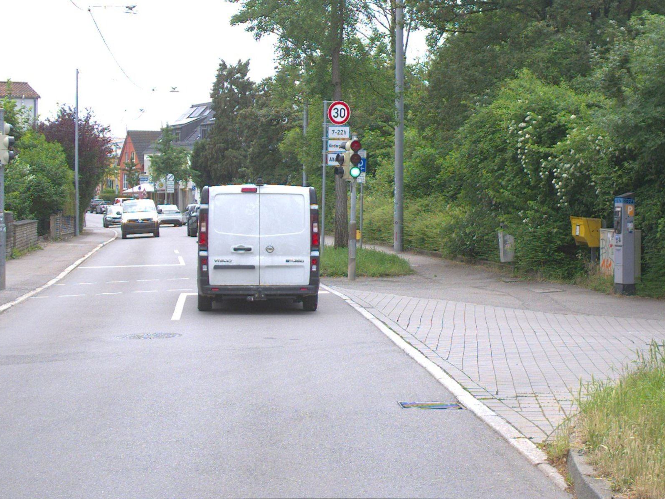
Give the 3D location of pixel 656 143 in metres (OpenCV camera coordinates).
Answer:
(5.74, -1.86, 25.19)

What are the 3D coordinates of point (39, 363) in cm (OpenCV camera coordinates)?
(-315, 122, 1530)

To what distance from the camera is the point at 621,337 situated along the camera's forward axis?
19.9 meters

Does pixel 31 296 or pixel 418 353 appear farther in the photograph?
pixel 31 296

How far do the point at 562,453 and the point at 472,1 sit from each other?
30.0 m

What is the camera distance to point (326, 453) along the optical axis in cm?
942

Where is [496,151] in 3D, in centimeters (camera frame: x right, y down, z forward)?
(380, -225, 3294)

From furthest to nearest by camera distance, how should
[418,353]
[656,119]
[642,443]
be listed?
1. [656,119]
2. [418,353]
3. [642,443]

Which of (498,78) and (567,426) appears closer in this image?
(567,426)

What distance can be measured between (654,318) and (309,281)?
599 centimetres

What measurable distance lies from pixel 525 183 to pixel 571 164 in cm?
133

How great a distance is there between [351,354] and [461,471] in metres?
7.03

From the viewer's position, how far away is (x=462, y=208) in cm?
4335

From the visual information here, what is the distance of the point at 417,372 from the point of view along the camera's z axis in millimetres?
14205

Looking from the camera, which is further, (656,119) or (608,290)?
(608,290)

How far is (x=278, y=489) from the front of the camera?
8.28 metres

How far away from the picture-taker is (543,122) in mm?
29481

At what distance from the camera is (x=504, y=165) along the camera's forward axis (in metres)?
31.2

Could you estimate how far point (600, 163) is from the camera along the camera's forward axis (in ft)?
92.5

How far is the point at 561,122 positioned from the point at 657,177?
2.69 meters

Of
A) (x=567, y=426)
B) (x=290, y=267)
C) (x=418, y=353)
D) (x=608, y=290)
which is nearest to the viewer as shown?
(x=567, y=426)

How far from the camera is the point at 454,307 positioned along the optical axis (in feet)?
76.2

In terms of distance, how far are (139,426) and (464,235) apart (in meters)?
26.0
